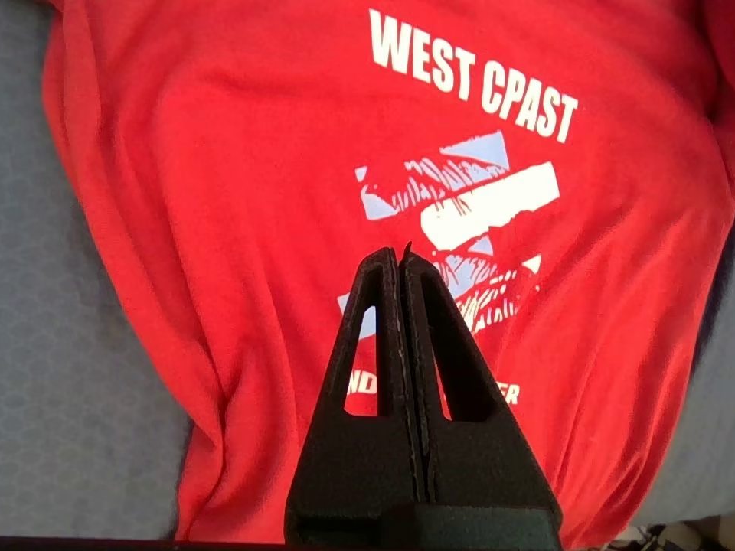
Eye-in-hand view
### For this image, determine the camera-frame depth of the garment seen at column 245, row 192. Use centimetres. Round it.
About 20 centimetres

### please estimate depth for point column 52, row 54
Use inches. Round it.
About 7 inches

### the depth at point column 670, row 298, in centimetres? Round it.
About 35 centimetres

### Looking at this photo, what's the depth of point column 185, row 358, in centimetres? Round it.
About 19 centimetres

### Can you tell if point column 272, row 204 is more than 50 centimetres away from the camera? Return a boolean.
False

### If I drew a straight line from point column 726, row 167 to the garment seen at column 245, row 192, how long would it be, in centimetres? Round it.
About 33 centimetres

